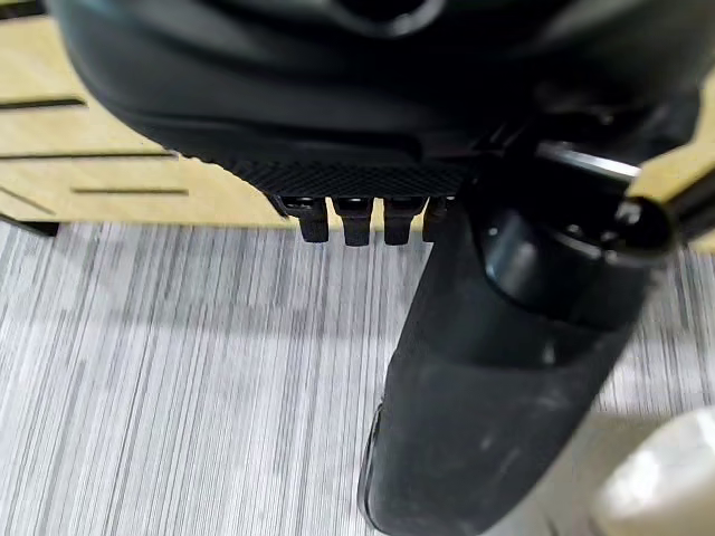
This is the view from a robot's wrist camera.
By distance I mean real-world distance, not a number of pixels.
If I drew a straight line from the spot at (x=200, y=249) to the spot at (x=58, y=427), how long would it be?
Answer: Looks like 16.7in.
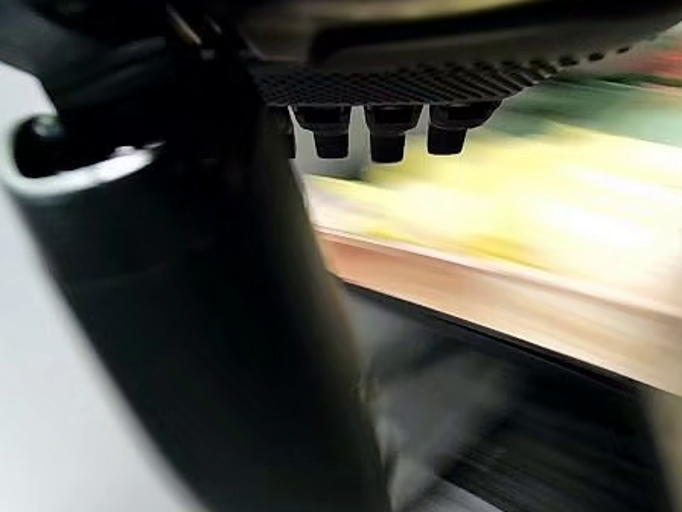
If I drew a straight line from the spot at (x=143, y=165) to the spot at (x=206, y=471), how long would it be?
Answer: Looks like 2.0in.
